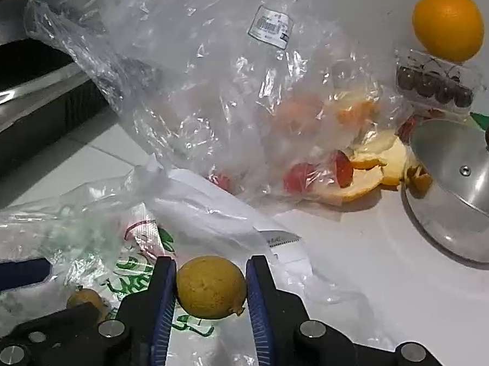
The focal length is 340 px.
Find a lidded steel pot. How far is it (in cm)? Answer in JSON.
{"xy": [476, 196], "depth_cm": 25.7}
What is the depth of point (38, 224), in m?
0.244
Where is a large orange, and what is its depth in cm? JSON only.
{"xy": [448, 24], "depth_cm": 27.8}
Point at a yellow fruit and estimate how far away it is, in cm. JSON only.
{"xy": [211, 285], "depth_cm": 10.4}
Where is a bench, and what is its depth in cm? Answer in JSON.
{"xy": [433, 289], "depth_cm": 20.8}
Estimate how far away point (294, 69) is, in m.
0.254
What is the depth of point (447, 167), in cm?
25.8
